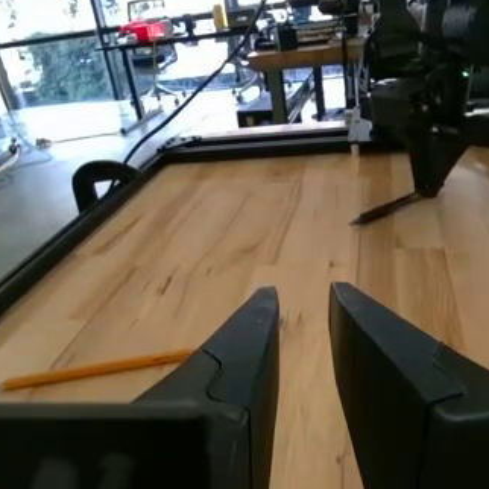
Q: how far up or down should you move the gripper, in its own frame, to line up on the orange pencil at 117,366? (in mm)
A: 170 millimeters down
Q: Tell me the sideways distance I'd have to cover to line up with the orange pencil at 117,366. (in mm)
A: 113 millimeters to the left
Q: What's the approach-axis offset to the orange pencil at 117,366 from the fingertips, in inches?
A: 8.2 inches
